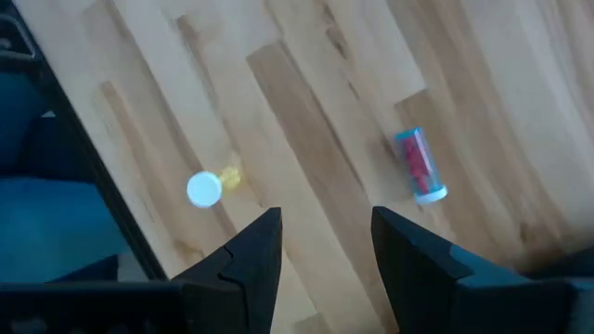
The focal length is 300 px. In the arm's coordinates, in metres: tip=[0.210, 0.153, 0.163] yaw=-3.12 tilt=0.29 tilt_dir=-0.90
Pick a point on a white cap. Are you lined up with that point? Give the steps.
White cap: pixel (205, 186)
Where the gripper would land: (348, 163)
Gap right in the image ≈ -0.101 m
Gap up in the image ≈ -0.011 m
Image right, in the arm's axes = (cos(yaw), sin(yaw)) = (cos(-3.12), sin(-3.12)) = (-1.000, -0.022)
Image up, in the arm's axes = (-sin(yaw), cos(yaw)) = (0.022, -1.000)
Move = gap right · image right + gap up · image up = -0.101 · (-1.000, -0.022) + (-0.011) · (0.022, -1.000) = (0.101, 0.013) m
Target = tip + move = (0.210, 0.153) + (0.101, 0.013) = (0.311, 0.166) m
Length of the move = √(0.101² + 0.013²) = 0.102 m
Lined up (within 0.02 m)? 0.102 ≥ 0.02, so no
